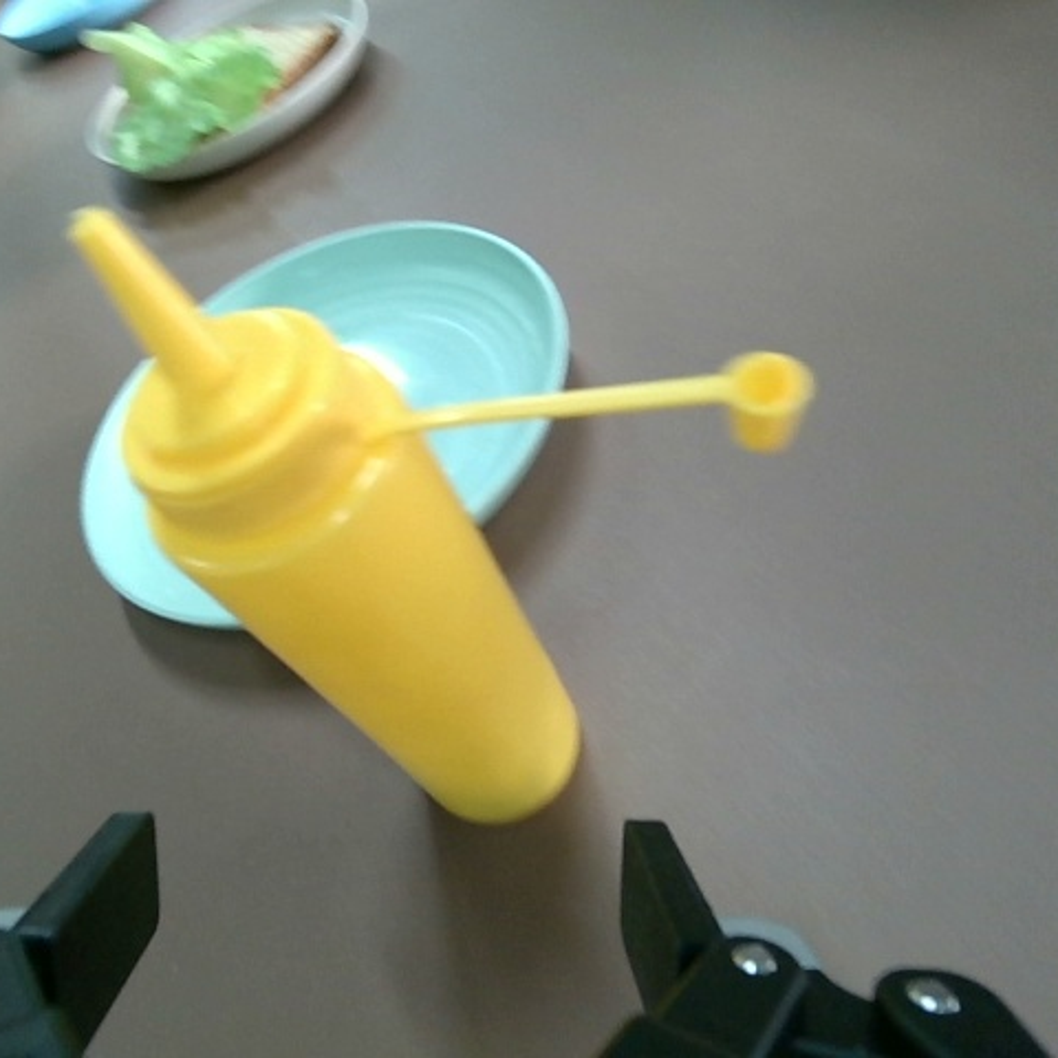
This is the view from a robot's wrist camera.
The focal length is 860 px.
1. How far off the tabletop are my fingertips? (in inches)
about 2.7 inches
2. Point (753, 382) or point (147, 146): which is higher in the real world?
point (753, 382)
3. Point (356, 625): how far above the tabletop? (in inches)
about 4.4 inches
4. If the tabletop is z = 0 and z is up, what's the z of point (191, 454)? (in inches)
about 5.9 inches
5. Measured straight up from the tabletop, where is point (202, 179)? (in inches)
about 0.0 inches
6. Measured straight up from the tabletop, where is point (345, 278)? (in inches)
about 0.6 inches
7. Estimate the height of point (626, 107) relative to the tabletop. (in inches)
about 0.0 inches
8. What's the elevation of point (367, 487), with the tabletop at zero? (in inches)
about 5.4 inches
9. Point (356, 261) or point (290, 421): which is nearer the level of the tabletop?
point (356, 261)
